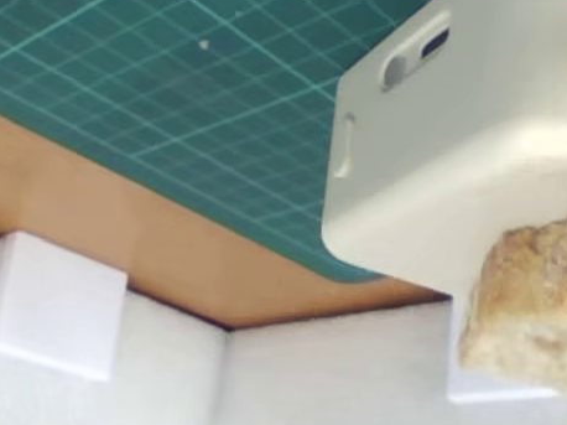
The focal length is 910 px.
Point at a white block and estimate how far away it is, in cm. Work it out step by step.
Position in the image: (58, 291)
Edge pixels: (40, 364), (72, 253)
Size in pixels = √((72 − 40)² + (364 − 253)²) = 116 px
Actual size ≈ 6.5 cm
Depth = focal length × actual size ÷ size in pixels = 910 × 6.5 ÷ 116 = 51.0 cm
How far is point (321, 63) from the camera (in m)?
0.306
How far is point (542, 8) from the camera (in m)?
0.226
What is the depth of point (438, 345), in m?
0.498
